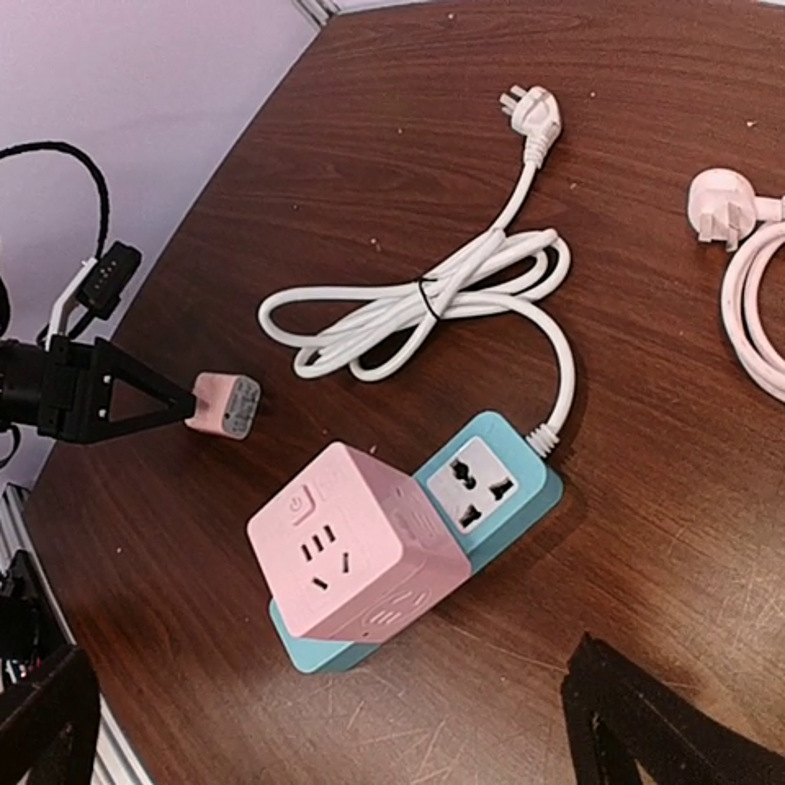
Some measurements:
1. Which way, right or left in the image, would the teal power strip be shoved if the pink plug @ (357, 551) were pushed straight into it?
right
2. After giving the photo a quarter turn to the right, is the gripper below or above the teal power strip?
above
